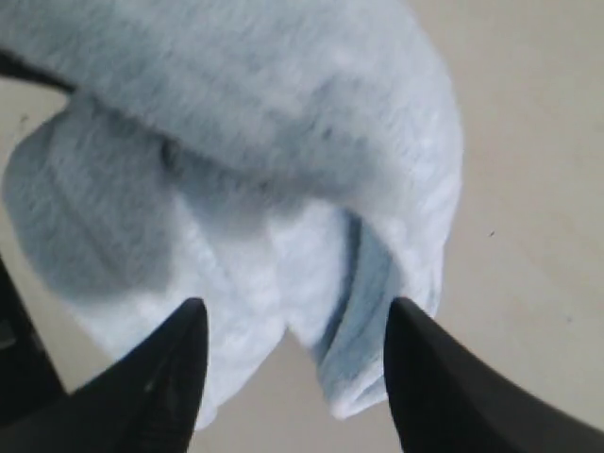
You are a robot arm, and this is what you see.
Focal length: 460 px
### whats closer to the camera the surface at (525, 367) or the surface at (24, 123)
the surface at (525, 367)

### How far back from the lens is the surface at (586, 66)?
38.0 cm

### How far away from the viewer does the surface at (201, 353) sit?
11.0 cm

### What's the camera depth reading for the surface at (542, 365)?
32.1 cm

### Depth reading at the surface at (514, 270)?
34.2 cm

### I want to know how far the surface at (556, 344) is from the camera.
32.2 cm

